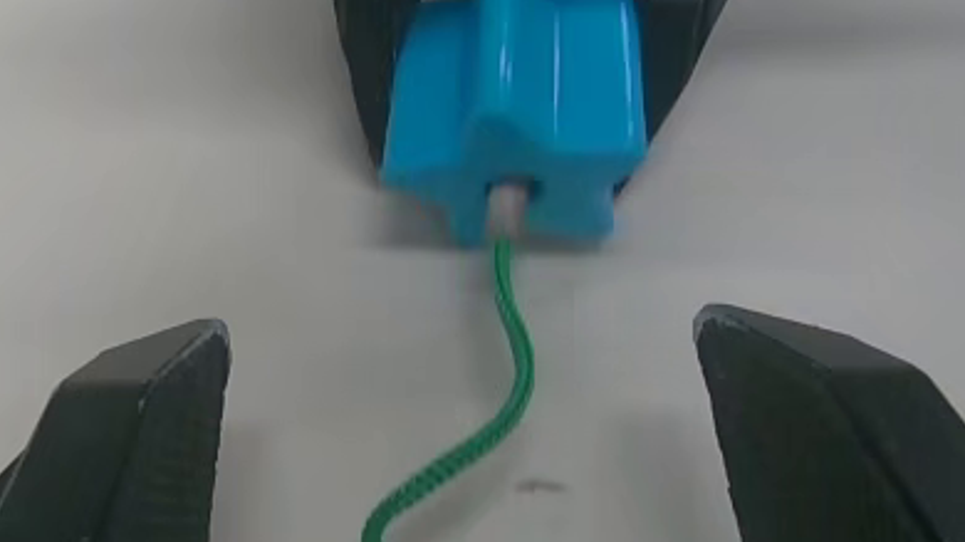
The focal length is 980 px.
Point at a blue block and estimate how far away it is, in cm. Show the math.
Pixel: (515, 85)
Edges: (394, 79), (642, 113)
Size in the image = √((642 - 394)² + (113 - 79)²) = 250 px
Real size ≈ 3.2 cm
Depth = focal length × real size / size in the image = 980 × 3.2 / 250 = 12.5 cm
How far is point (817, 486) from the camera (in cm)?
7.3
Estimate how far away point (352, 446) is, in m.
0.120
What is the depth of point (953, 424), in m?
0.068
